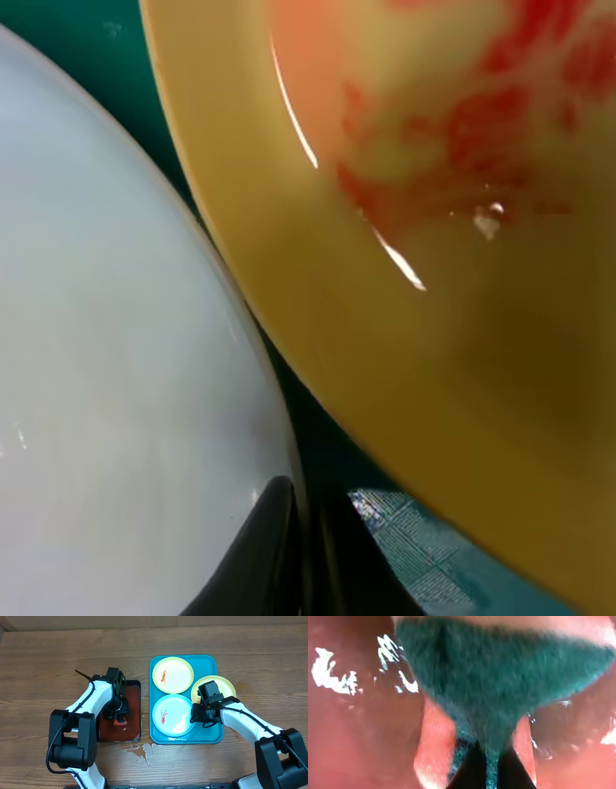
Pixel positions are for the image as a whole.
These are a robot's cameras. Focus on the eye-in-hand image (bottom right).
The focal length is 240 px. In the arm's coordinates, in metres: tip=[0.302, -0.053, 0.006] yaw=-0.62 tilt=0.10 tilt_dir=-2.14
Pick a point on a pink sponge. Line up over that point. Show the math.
Pink sponge: pixel (498, 667)
Going straight down, the gripper lands at: (489, 733)
Gap right in the picture ≈ 0.003 m
Gap up in the picture ≈ 0.043 m
Picture right, in the arm's axes = (cos(yaw), sin(yaw)) = (cos(-0.62), sin(-0.62)) = (0.814, -0.581)
Picture up, in the arm's axes = (-sin(yaw), cos(yaw)) = (0.581, 0.814)
Move = gap right · picture right + gap up · picture up = 0.003 · (0.814, -0.581) + 0.043 · (0.581, 0.814) = (0.027, 0.033) m
Goal = tip + move = (0.302, -0.053) + (0.027, 0.033) = (0.329, -0.020) m
Length of the move = √(0.027² + 0.033²) = 0.043 m
Already lined up (within 0.02 m)? 0.043 ≥ 0.02, so no
